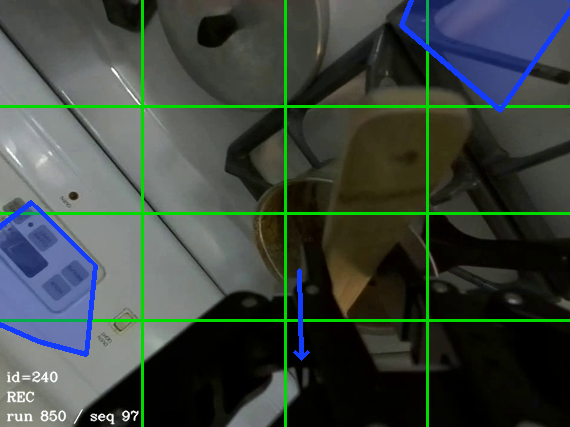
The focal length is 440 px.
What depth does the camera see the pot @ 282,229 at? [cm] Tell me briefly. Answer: The scene depth at the pot @ 282,229 is 41.5 cm.
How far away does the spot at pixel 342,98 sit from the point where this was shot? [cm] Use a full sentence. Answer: The scene depth at the spot at pixel 342,98 is 37.2 cm.
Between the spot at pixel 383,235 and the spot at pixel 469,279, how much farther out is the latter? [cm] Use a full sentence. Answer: The spot at pixel 469,279 sits deeper in the scene than the spot at pixel 383,235, by 22.6 cm.
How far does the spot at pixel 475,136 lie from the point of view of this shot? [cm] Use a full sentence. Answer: Looking through the camera, the spot at pixel 475,136 is about 32.4 cm away.
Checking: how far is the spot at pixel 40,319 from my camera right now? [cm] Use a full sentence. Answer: From the viewpoint of this photo, the spot at pixel 40,319 is 36.0 cm away.
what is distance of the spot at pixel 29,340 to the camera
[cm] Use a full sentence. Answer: The distance between the lens and the spot at pixel 29,340 is 35.8 cm.
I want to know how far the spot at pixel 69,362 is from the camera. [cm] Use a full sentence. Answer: The camera's distance to the spot at pixel 69,362 comes out to 36.4 cm.
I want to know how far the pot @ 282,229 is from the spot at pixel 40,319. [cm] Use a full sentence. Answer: In the real scene, the pot @ 282,229 and the spot at pixel 40,319 are separated by 22.2 cm, point to point.
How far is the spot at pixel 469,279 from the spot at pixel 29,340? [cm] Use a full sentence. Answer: From the spot at pixel 469,279 to the spot at pixel 29,340 it is 37.1 cm.
